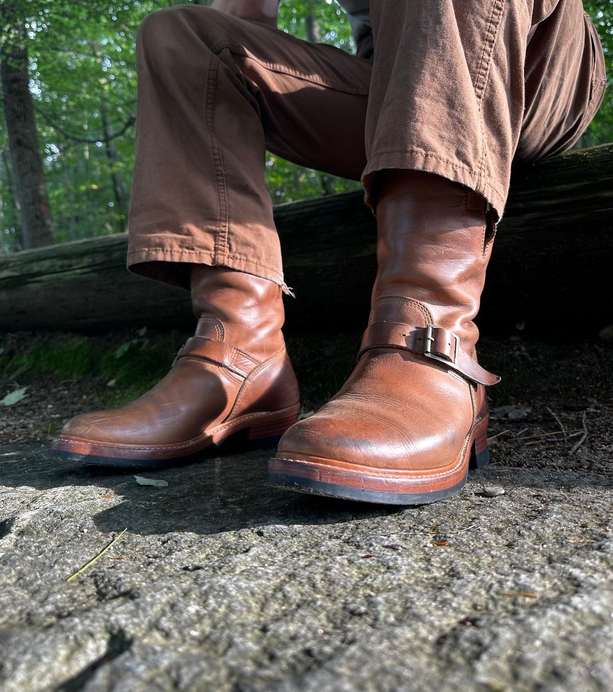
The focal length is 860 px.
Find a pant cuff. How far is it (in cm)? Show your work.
Pixel: (181, 259)
Endpoints: (127, 261), (282, 274)
Size in pixels = sqrt((282 - 127)**2 + (274 - 261)**2) = 156 px
True size ~ 16.6 cm
Depth = focal length * true size / size in pixels = 860 * 16.6 / 156 = 91.5 cm
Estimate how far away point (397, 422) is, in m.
0.666
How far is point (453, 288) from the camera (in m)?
0.728
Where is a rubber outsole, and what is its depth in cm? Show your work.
Pixel: (175, 461)
Endpoints: (54, 455), (277, 443)
Size in pixels = sqrt((277 - 54)**2 + (455 - 443)**2) = 223 px
True size ~ 22.6 cm
Depth = focal length * true size / size in pixels = 860 * 22.6 / 223 = 87.2 cm
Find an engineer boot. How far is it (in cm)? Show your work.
Pixel: (407, 358)
Endpoints: (368, 499), (456, 184)
Size in pixels = sqrt((456 - 368)**2 + (499 - 184)**2) = 327 px
True size ~ 27.3 cm
Depth = focal length * true size / size in pixels = 860 * 27.3 / 327 = 71.8 cm
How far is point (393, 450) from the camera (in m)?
0.649
